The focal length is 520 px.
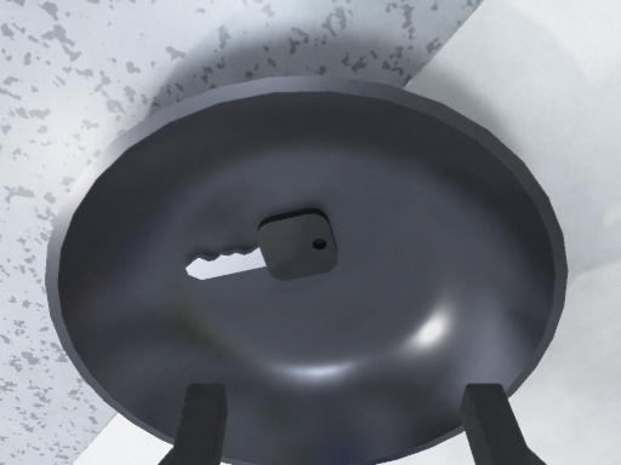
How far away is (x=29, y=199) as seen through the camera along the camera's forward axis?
0.15 m

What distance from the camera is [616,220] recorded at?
15.2 cm

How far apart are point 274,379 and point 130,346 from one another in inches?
1.96

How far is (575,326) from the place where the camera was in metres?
0.17

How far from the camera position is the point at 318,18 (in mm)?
122

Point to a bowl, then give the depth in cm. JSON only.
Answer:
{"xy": [332, 339], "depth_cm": 17.2}

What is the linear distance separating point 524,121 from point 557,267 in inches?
1.52

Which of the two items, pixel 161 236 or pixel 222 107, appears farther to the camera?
pixel 161 236

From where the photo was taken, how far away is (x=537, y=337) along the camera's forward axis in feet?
0.46

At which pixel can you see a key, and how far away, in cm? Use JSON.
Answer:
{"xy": [278, 248], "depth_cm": 14.7}

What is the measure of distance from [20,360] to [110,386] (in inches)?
2.23

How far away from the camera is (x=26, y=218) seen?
0.15m

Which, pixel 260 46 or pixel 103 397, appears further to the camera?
pixel 103 397

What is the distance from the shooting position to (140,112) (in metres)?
0.13

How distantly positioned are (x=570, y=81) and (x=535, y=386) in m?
0.12

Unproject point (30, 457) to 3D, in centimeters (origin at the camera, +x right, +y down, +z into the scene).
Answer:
(-11.7, 9.4, 21.5)

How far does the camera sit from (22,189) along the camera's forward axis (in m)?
0.15

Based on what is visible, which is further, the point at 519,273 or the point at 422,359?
the point at 422,359

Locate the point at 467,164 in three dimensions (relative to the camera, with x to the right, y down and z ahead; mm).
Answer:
(37, -16, 121)
